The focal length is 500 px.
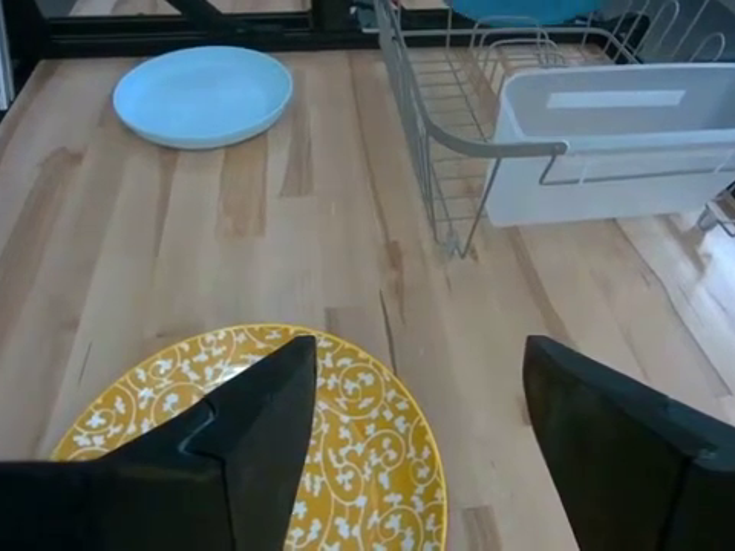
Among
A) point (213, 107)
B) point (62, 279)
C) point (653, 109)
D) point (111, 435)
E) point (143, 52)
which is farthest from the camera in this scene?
point (143, 52)

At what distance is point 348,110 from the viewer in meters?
0.550

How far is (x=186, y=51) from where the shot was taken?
59.3 cm

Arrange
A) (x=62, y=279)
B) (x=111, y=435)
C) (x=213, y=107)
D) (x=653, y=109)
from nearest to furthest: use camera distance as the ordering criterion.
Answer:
(x=111, y=435), (x=653, y=109), (x=62, y=279), (x=213, y=107)

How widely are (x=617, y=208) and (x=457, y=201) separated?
144 mm

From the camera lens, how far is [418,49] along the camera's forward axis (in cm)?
64.1

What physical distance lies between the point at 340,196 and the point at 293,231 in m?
0.060

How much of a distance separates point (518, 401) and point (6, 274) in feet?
1.303

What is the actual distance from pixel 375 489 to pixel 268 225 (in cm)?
24.3

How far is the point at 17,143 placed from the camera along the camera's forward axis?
1.659ft

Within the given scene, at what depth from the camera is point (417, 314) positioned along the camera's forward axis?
37.3 centimetres

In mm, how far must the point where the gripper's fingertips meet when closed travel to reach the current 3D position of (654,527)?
54

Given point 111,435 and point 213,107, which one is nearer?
point 111,435

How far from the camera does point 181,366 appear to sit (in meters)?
0.314

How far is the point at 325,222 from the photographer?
435mm

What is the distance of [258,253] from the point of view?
0.412m

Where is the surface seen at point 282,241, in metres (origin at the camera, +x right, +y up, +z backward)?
(-0.071, 0.029, -0.422)

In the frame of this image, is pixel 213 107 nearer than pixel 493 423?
No

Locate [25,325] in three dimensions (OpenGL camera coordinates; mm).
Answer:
(-246, -36, -366)

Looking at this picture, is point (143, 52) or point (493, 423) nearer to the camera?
point (493, 423)

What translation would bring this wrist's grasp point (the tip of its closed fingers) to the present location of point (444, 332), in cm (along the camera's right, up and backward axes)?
(4.2, -2.4, -25.4)

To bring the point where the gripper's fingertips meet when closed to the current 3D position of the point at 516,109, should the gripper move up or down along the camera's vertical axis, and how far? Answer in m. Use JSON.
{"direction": "up", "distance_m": 0.127}

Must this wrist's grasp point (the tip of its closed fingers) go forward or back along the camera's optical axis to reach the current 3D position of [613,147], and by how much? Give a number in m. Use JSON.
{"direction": "forward", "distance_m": 0.170}

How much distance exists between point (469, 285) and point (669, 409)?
0.326 metres

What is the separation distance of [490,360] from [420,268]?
0.316 feet

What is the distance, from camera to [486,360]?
34.7 cm

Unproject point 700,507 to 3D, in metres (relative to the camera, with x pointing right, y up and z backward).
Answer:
(0.038, -0.026, -0.054)
